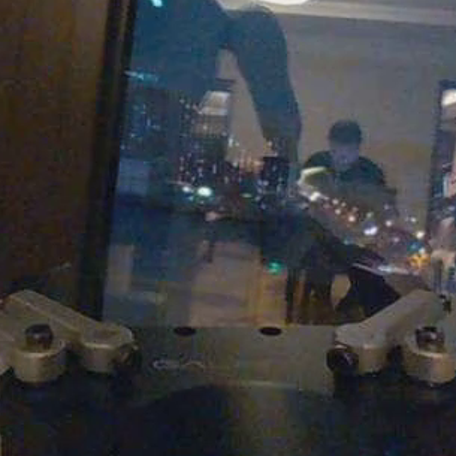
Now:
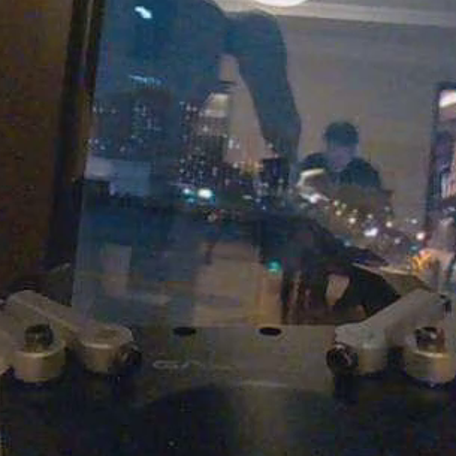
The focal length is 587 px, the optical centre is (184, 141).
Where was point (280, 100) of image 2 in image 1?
moved
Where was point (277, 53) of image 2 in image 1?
moved
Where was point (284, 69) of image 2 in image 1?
moved
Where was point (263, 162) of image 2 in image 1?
moved
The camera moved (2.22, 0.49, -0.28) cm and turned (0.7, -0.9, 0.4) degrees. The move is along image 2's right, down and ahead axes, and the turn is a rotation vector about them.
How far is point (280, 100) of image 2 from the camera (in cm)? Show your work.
Same point in image 1: it moved, so can't triangulate
Estimated depth: about 21.6 cm
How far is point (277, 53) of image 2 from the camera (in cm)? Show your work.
Same point in image 1: it moved, so can't triangulate
Estimated depth: about 22.0 cm
